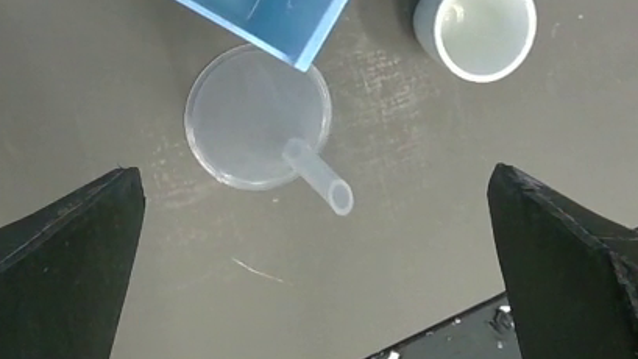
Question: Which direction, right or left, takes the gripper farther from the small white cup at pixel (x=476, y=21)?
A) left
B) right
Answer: A

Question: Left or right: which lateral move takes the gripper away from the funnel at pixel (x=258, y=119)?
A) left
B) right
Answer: B

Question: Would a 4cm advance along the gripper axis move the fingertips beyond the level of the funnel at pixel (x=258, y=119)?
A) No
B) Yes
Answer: A

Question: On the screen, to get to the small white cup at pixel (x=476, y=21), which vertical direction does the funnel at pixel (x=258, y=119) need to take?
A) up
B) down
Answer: A

